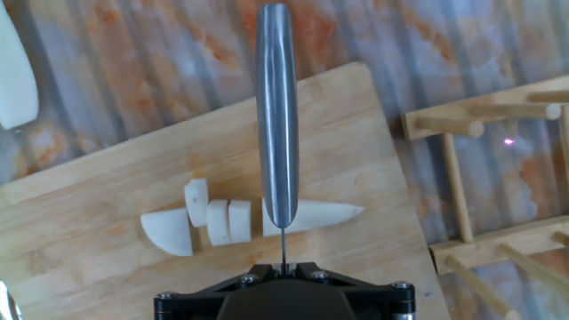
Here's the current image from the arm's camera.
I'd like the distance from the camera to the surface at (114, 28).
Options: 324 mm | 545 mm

324 mm

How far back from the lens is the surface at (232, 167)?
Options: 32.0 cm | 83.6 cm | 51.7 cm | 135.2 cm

32.0 cm

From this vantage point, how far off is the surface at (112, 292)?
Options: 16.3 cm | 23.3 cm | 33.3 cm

33.3 cm

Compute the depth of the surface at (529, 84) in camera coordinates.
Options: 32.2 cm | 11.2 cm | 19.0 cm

32.2 cm

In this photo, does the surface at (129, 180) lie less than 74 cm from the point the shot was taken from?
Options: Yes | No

Yes

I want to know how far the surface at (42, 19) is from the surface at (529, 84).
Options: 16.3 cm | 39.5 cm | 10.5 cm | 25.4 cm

39.5 cm

